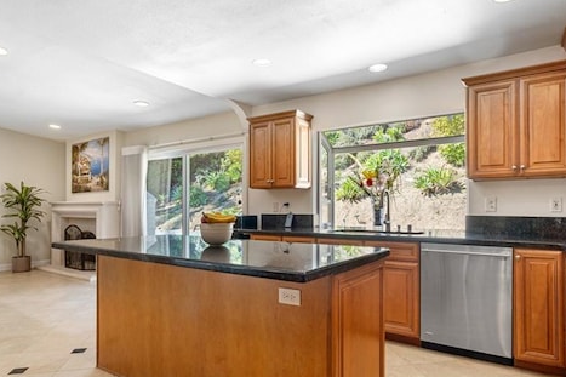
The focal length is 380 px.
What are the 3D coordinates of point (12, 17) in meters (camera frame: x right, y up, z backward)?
(-2.05, 1.29, -2.91)

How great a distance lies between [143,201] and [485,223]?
5015 millimetres

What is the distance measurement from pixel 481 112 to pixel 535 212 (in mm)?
933

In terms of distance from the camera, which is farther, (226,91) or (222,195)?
(222,195)

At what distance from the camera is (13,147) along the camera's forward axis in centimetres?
692

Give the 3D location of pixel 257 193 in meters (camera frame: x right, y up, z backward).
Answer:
(-0.33, -0.07, -4.89)

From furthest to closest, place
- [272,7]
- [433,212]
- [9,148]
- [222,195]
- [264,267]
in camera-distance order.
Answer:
1. [9,148]
2. [222,195]
3. [433,212]
4. [272,7]
5. [264,267]

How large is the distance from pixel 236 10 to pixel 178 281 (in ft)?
6.01

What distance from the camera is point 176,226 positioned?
19.7 ft

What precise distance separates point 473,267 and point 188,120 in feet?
14.9

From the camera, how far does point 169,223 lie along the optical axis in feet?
20.1

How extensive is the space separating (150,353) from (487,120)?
9.82ft

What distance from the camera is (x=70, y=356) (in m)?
2.91

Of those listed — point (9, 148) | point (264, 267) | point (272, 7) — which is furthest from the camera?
point (9, 148)

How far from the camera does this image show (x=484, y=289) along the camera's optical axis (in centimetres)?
272

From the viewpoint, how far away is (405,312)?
3051mm

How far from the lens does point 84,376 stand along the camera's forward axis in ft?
8.43

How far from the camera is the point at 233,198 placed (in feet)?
17.5

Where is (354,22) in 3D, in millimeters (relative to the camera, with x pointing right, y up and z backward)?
(508, 1179, -2742)

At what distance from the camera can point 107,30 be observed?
296cm

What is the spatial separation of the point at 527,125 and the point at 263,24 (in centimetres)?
211

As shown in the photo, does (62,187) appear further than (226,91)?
Yes

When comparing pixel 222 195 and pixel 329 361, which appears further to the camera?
pixel 222 195
